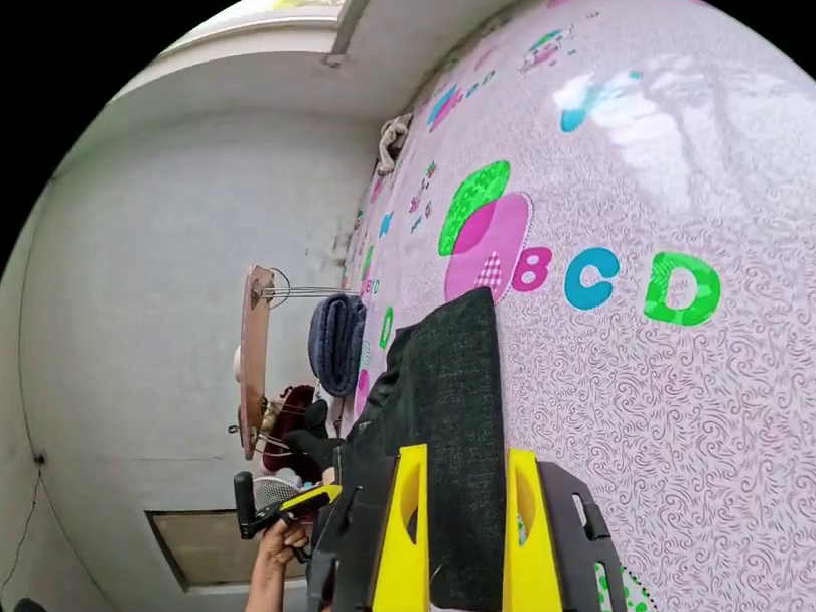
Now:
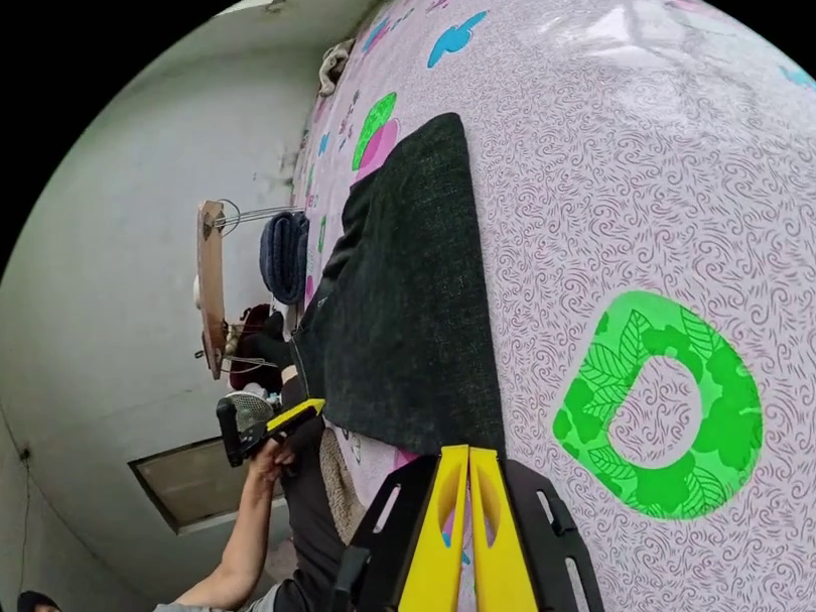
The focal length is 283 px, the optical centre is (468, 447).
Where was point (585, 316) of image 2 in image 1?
moved
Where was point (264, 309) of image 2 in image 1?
[307, 392]
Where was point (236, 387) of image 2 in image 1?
[268, 469]
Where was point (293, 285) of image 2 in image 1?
[344, 377]
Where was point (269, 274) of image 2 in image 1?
[318, 361]
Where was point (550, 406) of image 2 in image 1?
out of view
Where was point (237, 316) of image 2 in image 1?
[277, 392]
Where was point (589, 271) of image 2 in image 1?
moved
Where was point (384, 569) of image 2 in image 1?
on the gripper
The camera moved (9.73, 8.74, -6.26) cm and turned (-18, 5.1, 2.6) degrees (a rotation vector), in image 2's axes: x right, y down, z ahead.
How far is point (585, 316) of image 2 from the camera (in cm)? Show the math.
Same point in image 1: it moved, so can't triangulate
Depth ≈ 10.7 cm
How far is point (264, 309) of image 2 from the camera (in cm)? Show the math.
Same point in image 1: (307, 392)
Lens distortion: too large to triangulate
Depth ≈ 106.7 cm
